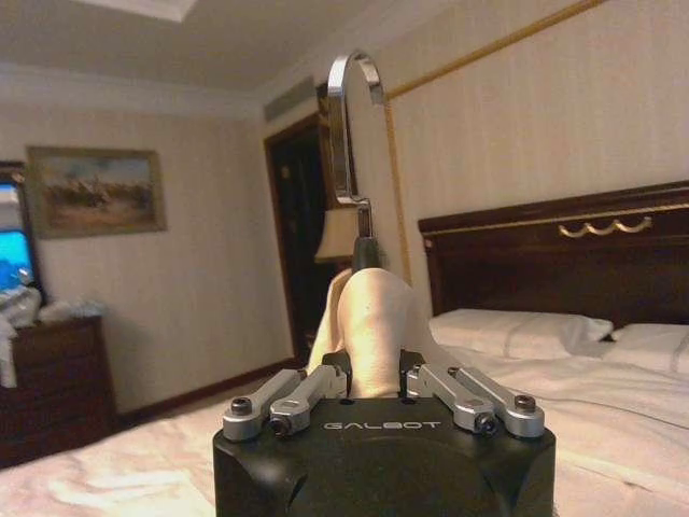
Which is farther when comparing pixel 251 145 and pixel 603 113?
pixel 251 145

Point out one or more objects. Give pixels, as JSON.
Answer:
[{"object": "clothes hanger", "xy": [340, 131]}]

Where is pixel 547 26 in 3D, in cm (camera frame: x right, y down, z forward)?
(90.2, -106.5, 188.5)

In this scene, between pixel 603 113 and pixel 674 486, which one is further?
pixel 603 113

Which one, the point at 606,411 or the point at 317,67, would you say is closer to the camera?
the point at 606,411

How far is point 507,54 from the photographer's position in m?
2.041

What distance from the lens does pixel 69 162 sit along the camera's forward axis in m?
2.933

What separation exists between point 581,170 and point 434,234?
0.831 meters

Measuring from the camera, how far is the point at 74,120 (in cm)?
296.5

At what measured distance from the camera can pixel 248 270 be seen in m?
3.787

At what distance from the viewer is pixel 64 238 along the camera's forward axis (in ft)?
9.517

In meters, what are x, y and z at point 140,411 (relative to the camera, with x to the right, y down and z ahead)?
(-1.545, 1.112, 3.167)

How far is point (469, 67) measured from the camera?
7.240 feet

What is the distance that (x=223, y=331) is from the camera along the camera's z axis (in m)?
3.622

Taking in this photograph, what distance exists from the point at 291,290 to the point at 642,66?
295.7 centimetres

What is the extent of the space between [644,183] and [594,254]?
335 mm

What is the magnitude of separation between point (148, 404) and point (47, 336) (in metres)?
1.059

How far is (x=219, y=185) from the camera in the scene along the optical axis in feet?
11.918
